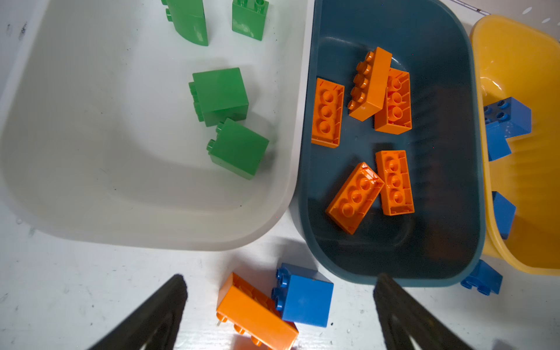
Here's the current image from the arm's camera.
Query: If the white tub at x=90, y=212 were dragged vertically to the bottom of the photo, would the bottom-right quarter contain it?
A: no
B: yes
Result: A
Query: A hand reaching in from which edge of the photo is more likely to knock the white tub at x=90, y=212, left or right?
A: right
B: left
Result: B
